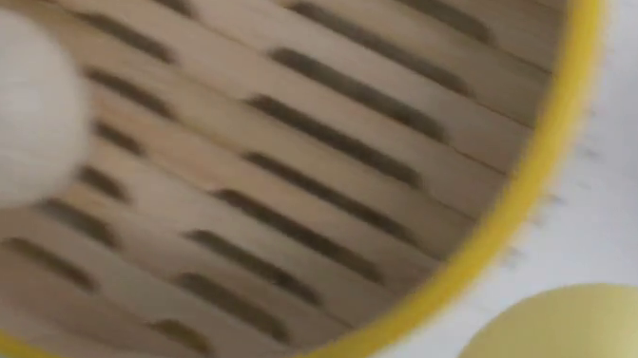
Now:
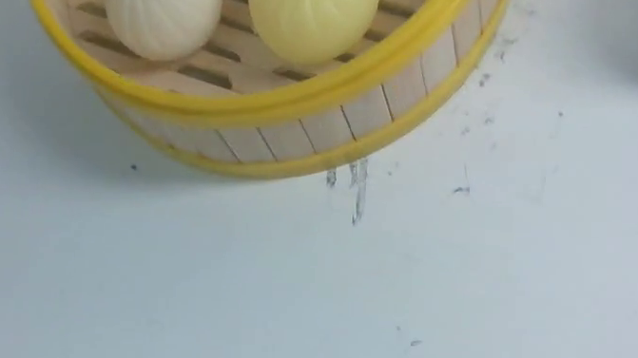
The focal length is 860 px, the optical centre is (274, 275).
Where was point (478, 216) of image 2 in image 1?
out of view
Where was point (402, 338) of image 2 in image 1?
out of view
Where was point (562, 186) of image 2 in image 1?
out of view
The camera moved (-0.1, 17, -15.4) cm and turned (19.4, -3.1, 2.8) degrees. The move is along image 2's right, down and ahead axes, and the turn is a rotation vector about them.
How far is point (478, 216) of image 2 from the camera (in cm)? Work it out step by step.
Same point in image 1: out of view, so can't triangulate
Depth by eye ≈ 37.6 cm
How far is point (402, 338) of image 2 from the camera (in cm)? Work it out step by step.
Same point in image 1: out of view, so can't triangulate
Depth by eye ≈ 37.3 cm
